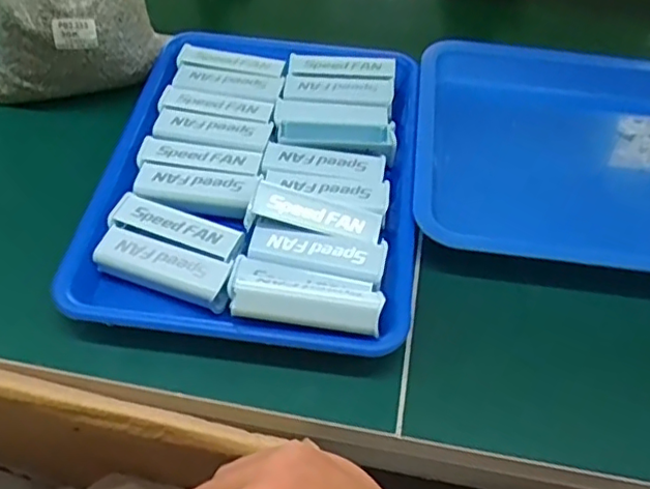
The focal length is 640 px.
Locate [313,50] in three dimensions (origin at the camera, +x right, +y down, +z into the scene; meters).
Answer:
(-0.012, -0.192, 0.637)

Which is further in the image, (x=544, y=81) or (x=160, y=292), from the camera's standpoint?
(x=544, y=81)

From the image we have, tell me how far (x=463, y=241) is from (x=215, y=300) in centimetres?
18.7

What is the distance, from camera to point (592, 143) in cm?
62.6

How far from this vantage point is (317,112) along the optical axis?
570 mm

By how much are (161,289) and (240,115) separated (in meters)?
0.186

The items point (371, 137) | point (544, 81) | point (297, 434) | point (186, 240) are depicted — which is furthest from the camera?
point (544, 81)

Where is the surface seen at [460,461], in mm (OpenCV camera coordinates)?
(89, 142, 422)

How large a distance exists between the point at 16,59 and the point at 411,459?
1.551ft

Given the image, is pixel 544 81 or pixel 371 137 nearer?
pixel 371 137

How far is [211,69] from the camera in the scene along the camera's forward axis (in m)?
0.616

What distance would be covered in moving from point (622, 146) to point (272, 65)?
0.347m

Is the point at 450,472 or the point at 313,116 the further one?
the point at 313,116

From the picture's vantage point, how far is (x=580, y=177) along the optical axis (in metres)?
0.650

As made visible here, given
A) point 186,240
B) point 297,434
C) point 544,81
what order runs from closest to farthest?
point 297,434, point 186,240, point 544,81

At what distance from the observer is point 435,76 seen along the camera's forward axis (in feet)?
2.025

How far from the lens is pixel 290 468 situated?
26.5cm

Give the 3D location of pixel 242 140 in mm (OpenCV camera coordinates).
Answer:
(-70, -89, 551)

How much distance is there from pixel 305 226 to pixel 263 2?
78.6cm

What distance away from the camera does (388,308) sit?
18.09 inches

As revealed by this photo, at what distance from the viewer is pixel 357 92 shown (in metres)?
0.589

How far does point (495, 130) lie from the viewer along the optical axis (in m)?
0.661

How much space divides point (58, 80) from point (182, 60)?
0.117 m
